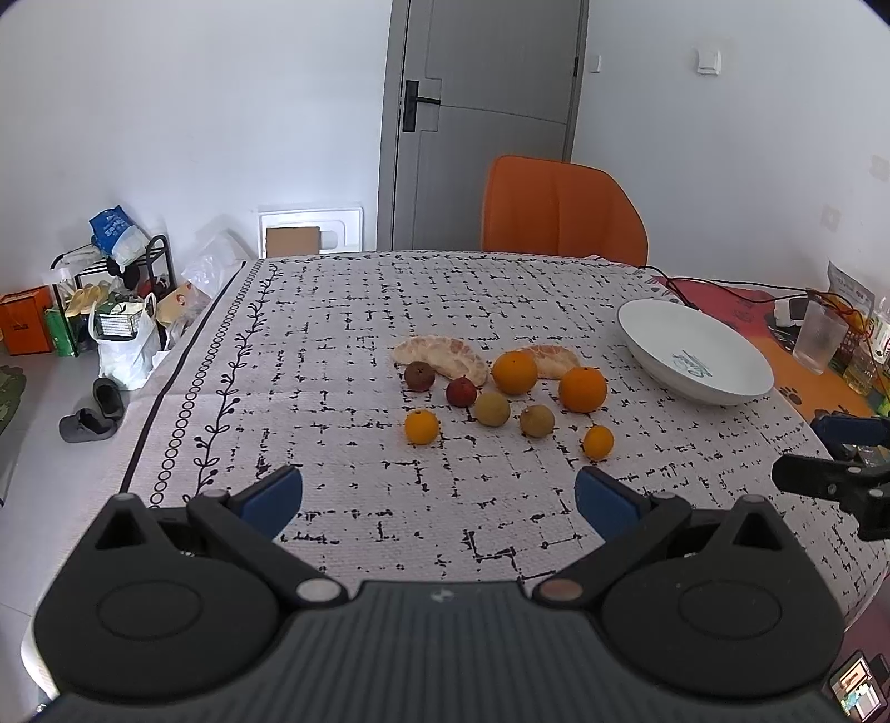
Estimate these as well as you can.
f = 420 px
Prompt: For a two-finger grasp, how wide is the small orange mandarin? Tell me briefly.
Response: Best guess: 2.6cm.

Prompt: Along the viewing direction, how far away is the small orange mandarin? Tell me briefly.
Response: 29.1cm, roughly.

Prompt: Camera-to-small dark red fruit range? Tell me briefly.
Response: Looks like 32.9cm.

